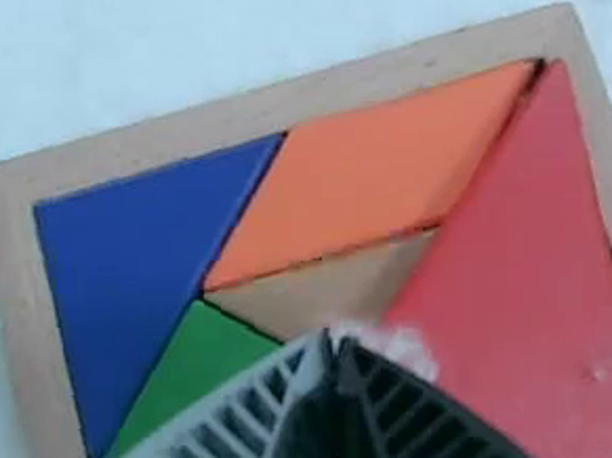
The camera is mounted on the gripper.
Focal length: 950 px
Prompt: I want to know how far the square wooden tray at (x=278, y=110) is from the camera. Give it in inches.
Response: 6.6

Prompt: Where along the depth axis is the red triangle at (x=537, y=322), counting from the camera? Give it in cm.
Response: 15.9

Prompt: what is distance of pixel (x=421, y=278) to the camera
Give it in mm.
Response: 160

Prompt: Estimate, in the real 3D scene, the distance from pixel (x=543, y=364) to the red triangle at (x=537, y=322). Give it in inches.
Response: 0.3

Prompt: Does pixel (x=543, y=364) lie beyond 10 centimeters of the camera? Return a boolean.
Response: True

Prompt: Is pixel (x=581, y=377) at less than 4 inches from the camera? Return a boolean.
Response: False

